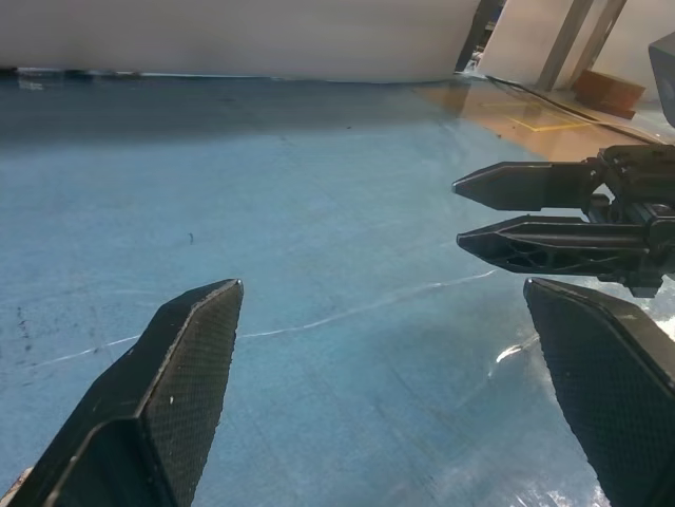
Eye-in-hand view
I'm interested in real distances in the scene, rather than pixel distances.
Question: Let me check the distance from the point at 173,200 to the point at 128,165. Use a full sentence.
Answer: The distance of the point at 173,200 from the point at 128,165 is about 6.6 centimeters.

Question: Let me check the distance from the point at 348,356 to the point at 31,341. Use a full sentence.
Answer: The distance of the point at 348,356 from the point at 31,341 is about 15.0 centimeters.

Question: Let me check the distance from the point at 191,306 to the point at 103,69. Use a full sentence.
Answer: The distance of the point at 191,306 from the point at 103,69 is about 52.7 centimeters.

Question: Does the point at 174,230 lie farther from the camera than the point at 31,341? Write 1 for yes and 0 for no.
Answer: 1

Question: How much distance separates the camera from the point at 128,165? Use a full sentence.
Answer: The point at 128,165 has a depth from the camera of 33.6 centimeters.

